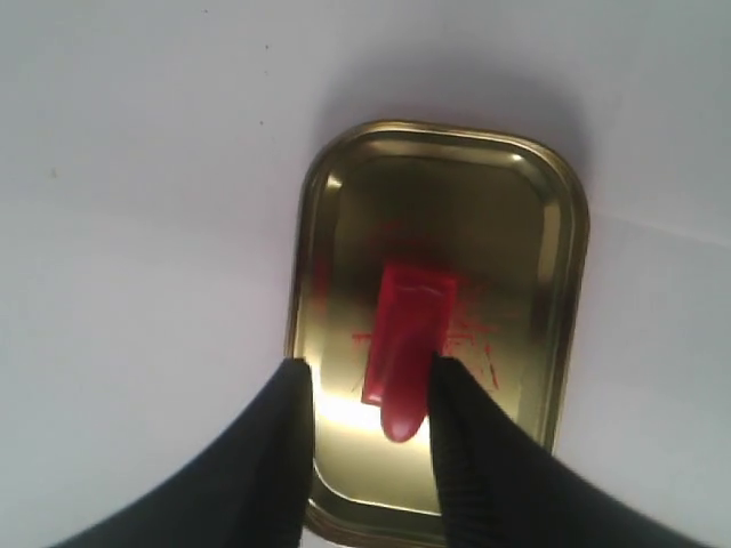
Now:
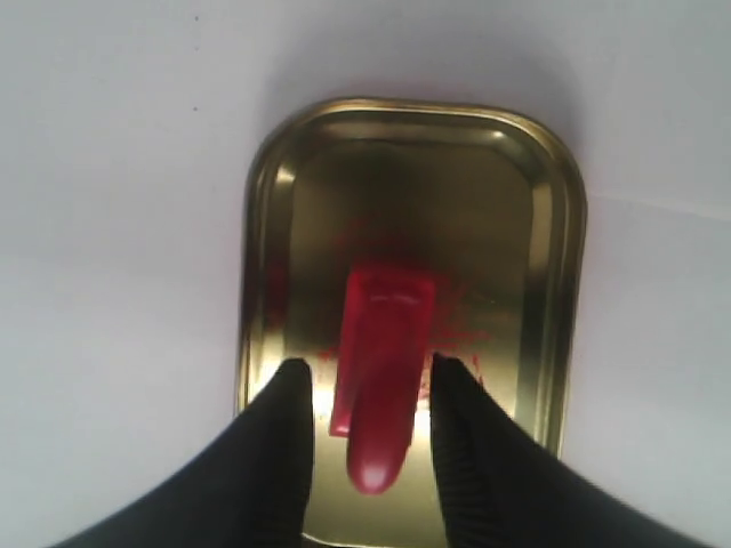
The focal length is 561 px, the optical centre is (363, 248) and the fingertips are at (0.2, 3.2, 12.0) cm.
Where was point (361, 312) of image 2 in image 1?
[394, 296]
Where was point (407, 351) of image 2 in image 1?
[430, 331]
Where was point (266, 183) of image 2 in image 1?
[318, 187]
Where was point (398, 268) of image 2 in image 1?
[425, 265]
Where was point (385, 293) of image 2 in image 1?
[414, 283]
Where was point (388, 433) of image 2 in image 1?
[411, 400]
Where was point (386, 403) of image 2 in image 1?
[410, 378]
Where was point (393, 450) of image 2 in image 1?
[414, 409]
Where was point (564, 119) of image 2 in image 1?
[577, 147]
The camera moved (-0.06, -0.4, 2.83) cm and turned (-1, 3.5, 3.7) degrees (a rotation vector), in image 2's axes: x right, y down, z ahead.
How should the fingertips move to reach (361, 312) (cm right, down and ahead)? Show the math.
In image 1: (394, 296)
Lens distortion: small
Corrected for the turn = (394, 296) rotated by (1, -3.5, -3.7) degrees = (362, 285)
Parallax in y = 285 − 312 = -27 px
Pixels from centre = 285 − 248 = 37 px
Depth = (focal length × move down − pixels from centre × move ahead) / parallax = (561 × (-0.4) − 37 × 2.83) / (-27) = (-224.4 − 104.71) / (-27) = -329.11 / (-27) = 12.2 cm
Right of the camera = (x − centre x) × depth / focal length = (361 − 363) × 12.2 / 561 = 0.0 cm
Down from the camera = (y − centre y) × depth / focal length = (312 − 248) × 12.2 / 561 = 1.4 cm
Offset = (right, down, depth) − fingertips = (0.0, 1.4, 12.2) − (0.2, 3.2, 12.0) = (-0.2, -1.8, 0.2) cm
Between the fingers? maybe
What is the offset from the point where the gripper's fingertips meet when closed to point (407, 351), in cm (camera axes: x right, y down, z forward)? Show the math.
In image 1: (430, 331)
Lens distortion: small
Corrected for the turn = (430, 331) rotated by (1, -3.5, -3.7) degrees = (400, 317)
Parallax in y = 317 − 351 = -34 px
Pixels from centre = 317 − 248 = 69 px
Depth = (focal length × move down − pixels from centre × move ahead) / parallax = (561 × (-0.4) − 69 × 2.83) / (-34) = (-224.4 − 195.27) / (-34) = -419.67 / (-34) = 12.3 cm
Right of the camera = (x − centre x) × depth / focal length = (407 − 363) × 12.3 / 561 = 1.0 cm
Down from the camera = (y − centre y) × depth / focal length = (351 − 248) × 12.3 / 561 = 2.3 cm
Offset = (right, down, depth) − fingertips = (1.0, 2.3, 12.3) − (0.2, 3.2, 12.0) = (0.8, -0.9, 0.3) cm
Between the fingers? maybe
